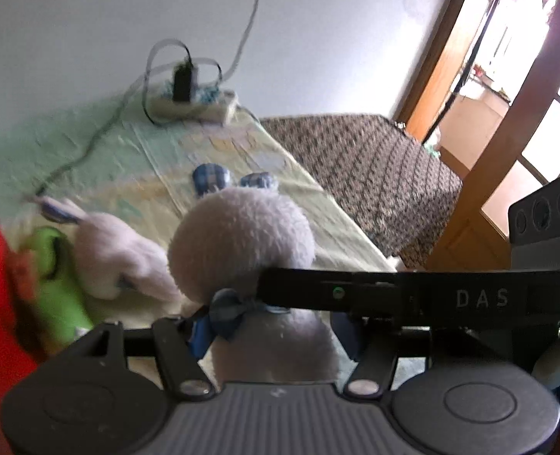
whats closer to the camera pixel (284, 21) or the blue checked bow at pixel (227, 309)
The blue checked bow at pixel (227, 309).
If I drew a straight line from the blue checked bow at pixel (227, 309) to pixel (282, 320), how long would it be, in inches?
Approximately 0.9 in.
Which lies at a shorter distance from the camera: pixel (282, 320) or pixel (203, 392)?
Pixel (203, 392).
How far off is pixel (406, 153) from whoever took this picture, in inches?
Approximately 36.0 in.
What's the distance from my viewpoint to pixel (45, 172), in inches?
Approximately 12.9 in.
